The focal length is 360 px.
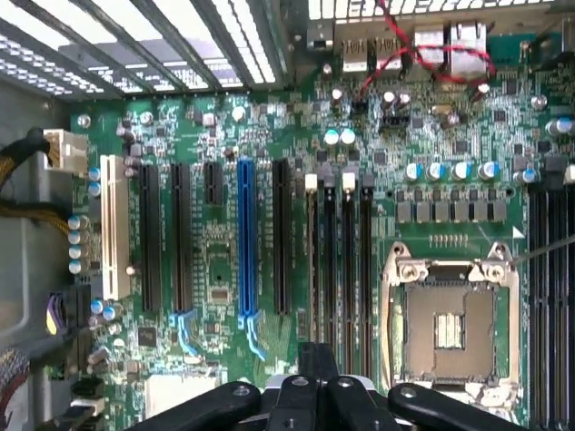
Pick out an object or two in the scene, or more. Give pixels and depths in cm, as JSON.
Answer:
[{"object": "processor socket", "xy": [451, 325], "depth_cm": 20.5}]

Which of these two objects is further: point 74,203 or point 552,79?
point 74,203

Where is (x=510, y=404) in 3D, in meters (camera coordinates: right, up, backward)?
(0.126, -0.107, -0.199)

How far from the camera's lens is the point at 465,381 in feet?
0.667

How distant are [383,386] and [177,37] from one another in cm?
21.1

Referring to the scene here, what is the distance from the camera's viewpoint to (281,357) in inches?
8.52

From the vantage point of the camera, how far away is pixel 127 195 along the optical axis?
0.222 metres

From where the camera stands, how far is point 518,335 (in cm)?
20.2

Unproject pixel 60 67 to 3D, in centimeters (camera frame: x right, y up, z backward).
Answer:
(-11.4, 7.4, -17.7)

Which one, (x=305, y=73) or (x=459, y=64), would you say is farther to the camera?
(x=305, y=73)

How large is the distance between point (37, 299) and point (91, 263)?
0.035 m

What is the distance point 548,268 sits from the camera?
0.198 m

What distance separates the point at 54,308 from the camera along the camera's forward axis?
0.197 metres

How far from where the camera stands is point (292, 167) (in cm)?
21.5

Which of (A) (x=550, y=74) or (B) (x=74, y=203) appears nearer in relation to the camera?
(A) (x=550, y=74)

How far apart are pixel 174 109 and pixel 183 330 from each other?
13.5 cm

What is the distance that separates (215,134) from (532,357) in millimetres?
226

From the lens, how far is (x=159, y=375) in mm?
221
